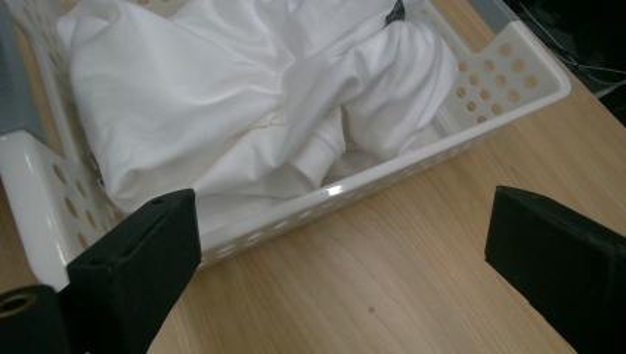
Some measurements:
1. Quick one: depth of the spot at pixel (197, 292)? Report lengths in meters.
0.180 meters
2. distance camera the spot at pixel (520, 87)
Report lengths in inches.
9.1 inches
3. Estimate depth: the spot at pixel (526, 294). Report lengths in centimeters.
7.7 centimeters
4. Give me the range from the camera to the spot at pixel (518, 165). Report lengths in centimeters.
28.6 centimeters
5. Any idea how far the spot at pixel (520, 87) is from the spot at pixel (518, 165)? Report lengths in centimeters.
8.4 centimeters
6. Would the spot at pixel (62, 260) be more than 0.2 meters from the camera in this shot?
no
